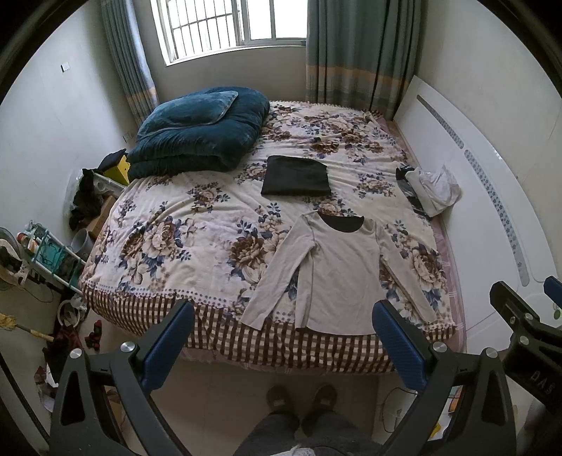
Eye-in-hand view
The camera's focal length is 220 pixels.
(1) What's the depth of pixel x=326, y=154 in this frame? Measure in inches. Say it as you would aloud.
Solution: Forty-two inches
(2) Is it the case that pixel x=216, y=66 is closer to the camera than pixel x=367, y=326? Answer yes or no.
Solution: No
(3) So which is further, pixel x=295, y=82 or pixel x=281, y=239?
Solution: Pixel x=295, y=82
